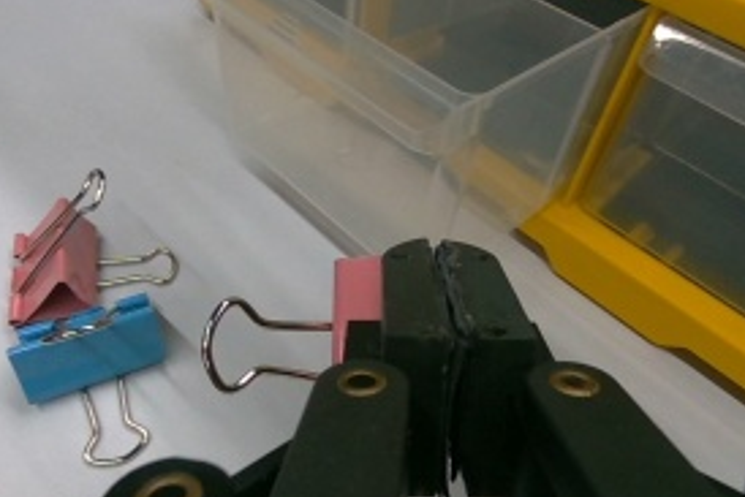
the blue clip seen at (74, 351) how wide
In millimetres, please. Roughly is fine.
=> 23 mm
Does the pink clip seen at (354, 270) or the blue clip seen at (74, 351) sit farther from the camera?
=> the blue clip
